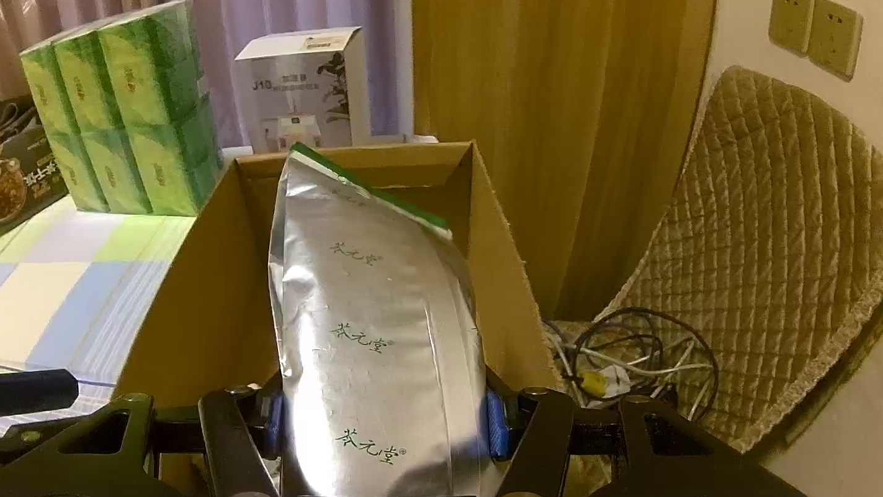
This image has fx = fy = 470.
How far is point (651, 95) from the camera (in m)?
0.641
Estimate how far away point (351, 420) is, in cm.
10.2
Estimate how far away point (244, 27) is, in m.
1.320
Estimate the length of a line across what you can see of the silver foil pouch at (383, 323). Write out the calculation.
Actual span ≈ 5.3 cm
Edges: (275, 331), (473, 317)
Span in the image = √((473 − 275)² + (331 − 317)²) = 198 px
